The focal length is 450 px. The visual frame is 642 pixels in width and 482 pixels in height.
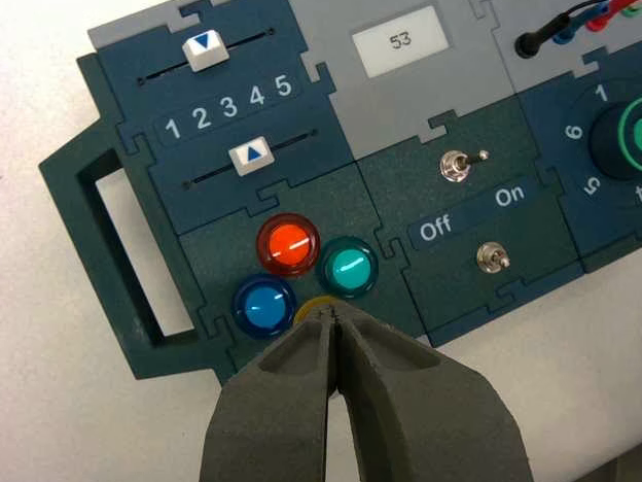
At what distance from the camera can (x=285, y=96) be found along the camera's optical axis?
22.9 centimetres

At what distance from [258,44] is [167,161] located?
0.08 m

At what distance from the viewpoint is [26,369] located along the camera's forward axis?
289 mm

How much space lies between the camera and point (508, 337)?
1.127ft

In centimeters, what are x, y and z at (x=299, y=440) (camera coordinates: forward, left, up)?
(7.0, 0.3, -3.1)

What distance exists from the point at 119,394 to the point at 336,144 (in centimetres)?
22.4

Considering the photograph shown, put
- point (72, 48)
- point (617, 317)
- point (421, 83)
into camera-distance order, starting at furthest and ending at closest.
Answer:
point (617, 317)
point (72, 48)
point (421, 83)

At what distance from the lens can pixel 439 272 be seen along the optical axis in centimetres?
24.3

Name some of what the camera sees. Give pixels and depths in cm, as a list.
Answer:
- green button (349, 269): 22.6 cm

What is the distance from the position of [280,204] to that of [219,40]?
0.08 m

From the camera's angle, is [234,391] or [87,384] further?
[87,384]

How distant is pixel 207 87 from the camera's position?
0.729 ft

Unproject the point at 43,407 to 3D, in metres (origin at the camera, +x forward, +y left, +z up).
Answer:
(0.291, 0.188, -0.113)

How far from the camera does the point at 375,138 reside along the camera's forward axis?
237 millimetres

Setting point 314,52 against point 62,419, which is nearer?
point 314,52

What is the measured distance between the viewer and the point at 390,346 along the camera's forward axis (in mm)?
100

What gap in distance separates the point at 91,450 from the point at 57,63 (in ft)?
0.86

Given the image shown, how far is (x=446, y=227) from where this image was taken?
244 mm
